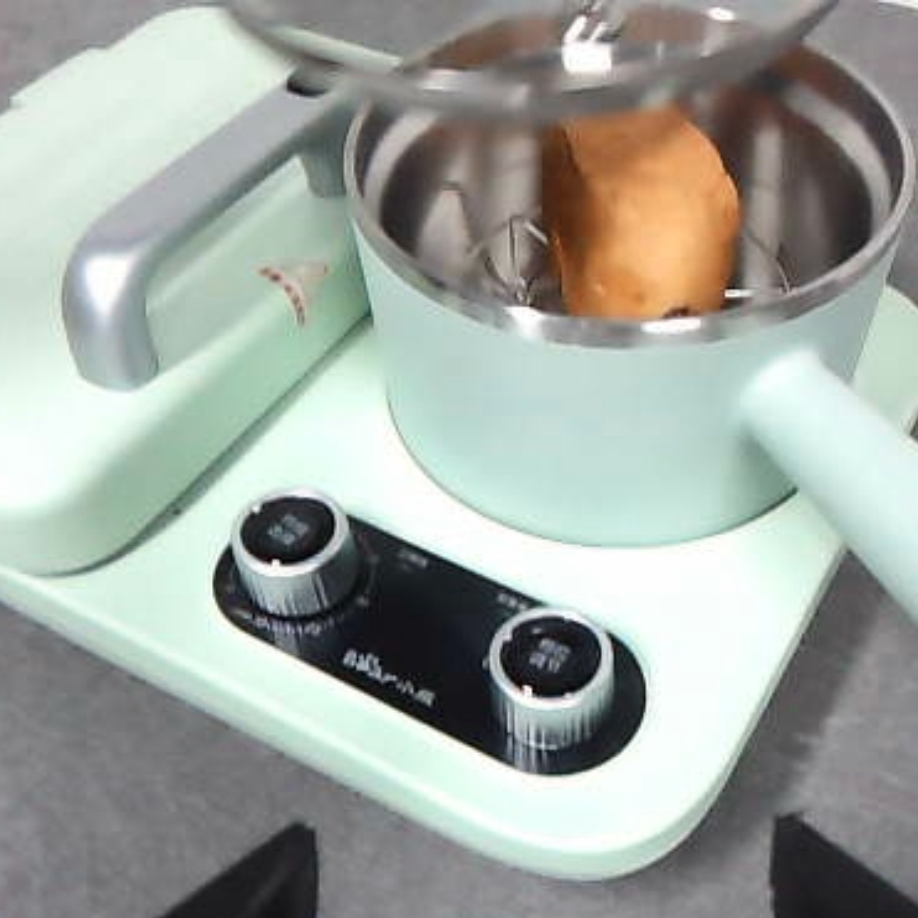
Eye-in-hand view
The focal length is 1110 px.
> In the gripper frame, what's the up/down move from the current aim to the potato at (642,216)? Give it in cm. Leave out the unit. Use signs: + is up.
5.7
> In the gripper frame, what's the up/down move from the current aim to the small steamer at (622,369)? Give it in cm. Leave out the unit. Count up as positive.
2.3
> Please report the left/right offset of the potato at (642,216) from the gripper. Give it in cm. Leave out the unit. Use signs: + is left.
-2.7
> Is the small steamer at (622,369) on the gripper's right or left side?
right
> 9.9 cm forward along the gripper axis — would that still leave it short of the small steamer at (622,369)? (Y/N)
Y
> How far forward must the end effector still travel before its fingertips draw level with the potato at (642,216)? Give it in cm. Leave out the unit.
21.5
